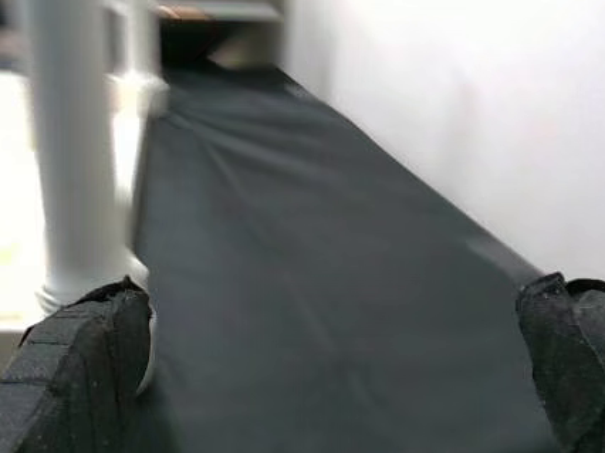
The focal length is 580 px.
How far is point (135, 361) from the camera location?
3.87 inches

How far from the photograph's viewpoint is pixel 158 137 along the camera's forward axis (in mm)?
635

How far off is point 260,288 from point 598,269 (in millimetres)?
263

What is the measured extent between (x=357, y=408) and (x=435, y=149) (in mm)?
389

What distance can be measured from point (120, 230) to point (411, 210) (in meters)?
0.322

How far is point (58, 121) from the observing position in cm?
22.7

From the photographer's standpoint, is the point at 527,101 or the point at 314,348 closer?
the point at 314,348

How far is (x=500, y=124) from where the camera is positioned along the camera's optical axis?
52.3 centimetres

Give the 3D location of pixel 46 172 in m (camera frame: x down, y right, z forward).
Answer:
(-0.023, -0.107, 0.234)

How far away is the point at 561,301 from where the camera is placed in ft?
0.294

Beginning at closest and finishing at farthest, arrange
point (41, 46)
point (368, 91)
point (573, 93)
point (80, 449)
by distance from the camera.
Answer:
point (80, 449) < point (41, 46) < point (573, 93) < point (368, 91)

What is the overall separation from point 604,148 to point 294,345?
281mm

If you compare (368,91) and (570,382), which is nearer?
(570,382)

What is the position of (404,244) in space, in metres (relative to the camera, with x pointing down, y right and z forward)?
(0.015, 0.080, 0.461)

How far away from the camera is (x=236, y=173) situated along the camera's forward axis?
0.561 meters

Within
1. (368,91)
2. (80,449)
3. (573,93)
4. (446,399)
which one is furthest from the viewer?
(368,91)

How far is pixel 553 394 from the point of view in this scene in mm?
91

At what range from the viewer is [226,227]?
452 mm

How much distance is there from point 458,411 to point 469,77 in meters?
0.364

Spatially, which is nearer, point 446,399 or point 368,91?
point 446,399

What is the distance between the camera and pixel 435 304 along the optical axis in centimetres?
38.4

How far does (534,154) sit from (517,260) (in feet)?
0.317

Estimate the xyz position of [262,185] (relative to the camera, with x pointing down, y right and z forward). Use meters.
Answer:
(-0.039, -0.039, 0.542)
